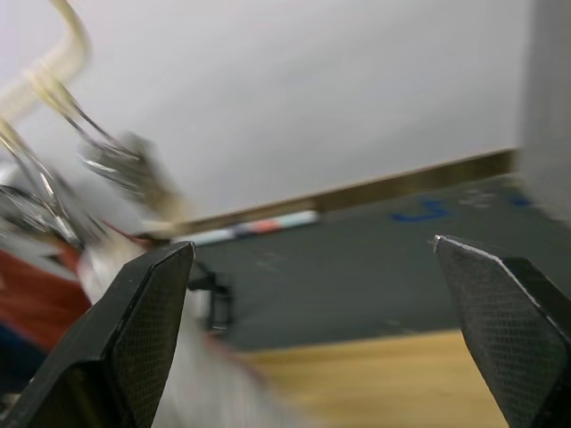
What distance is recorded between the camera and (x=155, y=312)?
74 mm

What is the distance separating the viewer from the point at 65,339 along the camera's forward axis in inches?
2.46

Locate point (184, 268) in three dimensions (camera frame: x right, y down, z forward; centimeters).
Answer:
(-2.8, 1.6, 9.7)

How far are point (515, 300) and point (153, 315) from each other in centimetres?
7.4

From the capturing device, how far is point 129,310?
2.55 inches

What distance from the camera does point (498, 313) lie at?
74 mm

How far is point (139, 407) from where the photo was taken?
0.07 metres

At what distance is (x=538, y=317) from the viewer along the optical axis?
63mm

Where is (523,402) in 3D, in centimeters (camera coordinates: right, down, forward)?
(4.6, 3.7, 6.7)

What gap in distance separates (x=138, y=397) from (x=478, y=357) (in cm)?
7.5

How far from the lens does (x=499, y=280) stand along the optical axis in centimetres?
7.5

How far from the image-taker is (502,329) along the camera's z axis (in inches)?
2.86

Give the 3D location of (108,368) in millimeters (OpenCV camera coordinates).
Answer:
(-29, 26, 57)

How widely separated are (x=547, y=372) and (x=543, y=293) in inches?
0.55

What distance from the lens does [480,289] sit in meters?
0.08
